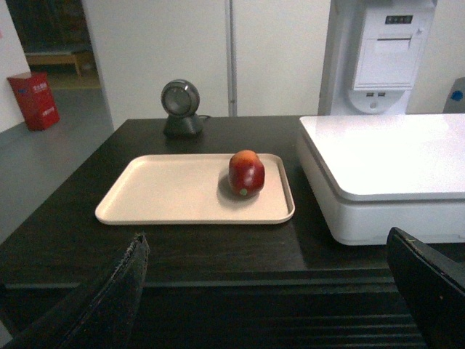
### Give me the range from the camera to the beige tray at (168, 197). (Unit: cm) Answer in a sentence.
The range from the camera to the beige tray at (168, 197) is 49.0 centimeters.

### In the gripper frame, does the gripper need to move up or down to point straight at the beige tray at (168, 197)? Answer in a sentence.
To aim directly at the beige tray at (168, 197), the end effector must shift, in its own frame, down.

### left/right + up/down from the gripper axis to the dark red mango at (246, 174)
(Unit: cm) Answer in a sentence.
The sideways and vertical offset from the gripper's axis to the dark red mango at (246, 174) is 0.2 centimeters to the right and 15.4 centimeters down.

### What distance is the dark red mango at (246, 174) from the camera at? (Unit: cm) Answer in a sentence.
The distance from the camera to the dark red mango at (246, 174) is 45.7 centimeters.

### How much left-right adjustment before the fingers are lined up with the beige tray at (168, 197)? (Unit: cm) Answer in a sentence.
The TCP must translate sideways to align with the beige tray at (168, 197), by 12.9 centimeters to the left.

